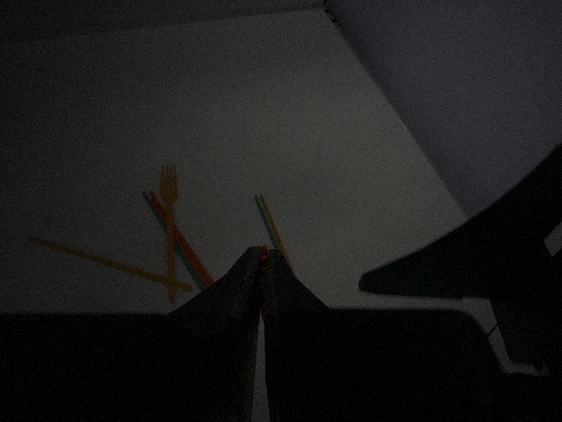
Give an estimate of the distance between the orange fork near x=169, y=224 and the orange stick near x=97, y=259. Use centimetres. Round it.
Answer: 9 cm
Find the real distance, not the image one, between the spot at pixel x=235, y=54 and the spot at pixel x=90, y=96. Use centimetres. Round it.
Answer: 25 cm
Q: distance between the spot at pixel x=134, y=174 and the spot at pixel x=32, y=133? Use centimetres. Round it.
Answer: 13 cm
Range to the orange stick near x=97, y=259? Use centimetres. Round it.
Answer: 39 cm
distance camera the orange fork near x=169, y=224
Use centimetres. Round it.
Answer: 43 cm
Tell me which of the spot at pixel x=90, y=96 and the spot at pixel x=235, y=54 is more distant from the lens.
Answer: the spot at pixel x=235, y=54
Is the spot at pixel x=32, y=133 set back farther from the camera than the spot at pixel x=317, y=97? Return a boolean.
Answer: false
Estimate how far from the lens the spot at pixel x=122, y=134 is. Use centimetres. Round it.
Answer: 46 cm
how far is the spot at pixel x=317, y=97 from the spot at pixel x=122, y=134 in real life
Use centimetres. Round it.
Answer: 34 cm
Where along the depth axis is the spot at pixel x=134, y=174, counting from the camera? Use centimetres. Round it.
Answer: 44 cm
